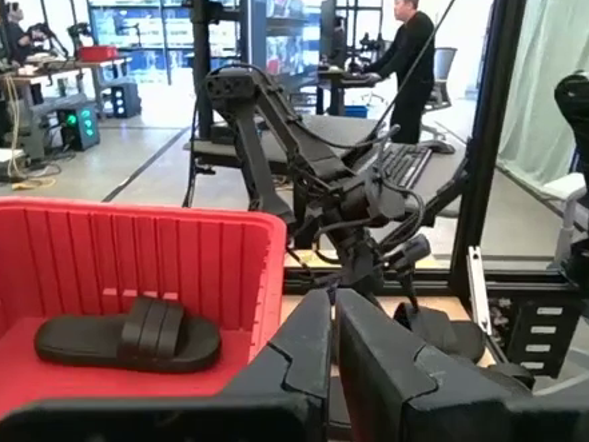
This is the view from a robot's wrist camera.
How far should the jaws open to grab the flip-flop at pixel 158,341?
Approximately 0.083 m
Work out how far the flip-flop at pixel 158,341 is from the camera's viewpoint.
Approximately 0.599 m
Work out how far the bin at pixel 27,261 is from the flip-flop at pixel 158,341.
Approximately 0.246 m
